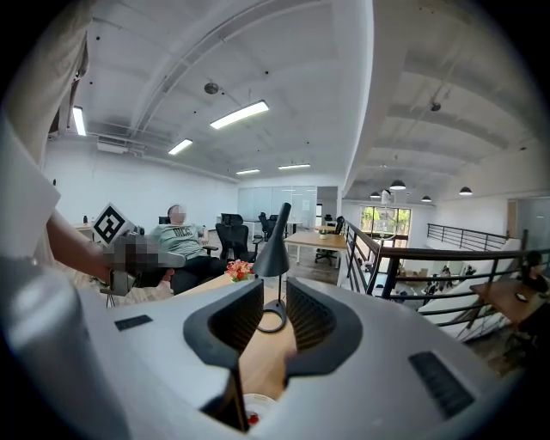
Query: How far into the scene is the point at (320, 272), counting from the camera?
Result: 246.3 cm
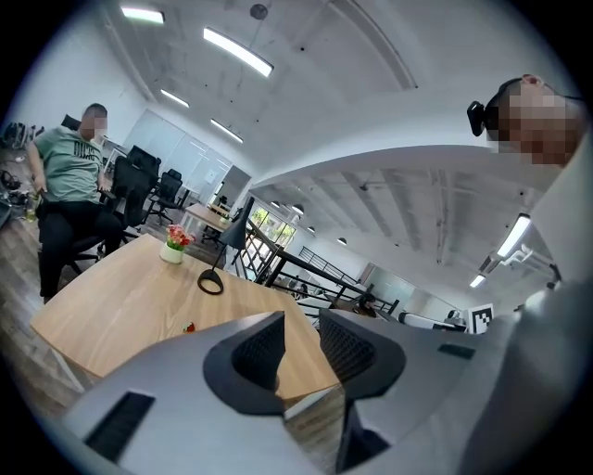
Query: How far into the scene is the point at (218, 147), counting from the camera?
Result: 405.0 cm
